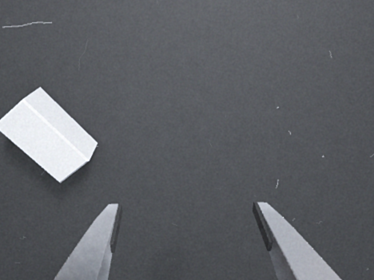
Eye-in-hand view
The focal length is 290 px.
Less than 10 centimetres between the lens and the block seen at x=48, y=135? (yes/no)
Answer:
No.
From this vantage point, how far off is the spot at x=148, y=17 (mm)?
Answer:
205 millimetres.
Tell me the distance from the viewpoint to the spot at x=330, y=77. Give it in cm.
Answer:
23.6 centimetres.
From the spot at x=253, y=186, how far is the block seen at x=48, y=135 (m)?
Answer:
0.184 metres.
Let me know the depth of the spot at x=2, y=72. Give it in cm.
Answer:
21.5 centimetres.
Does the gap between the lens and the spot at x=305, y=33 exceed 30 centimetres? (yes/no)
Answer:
No.
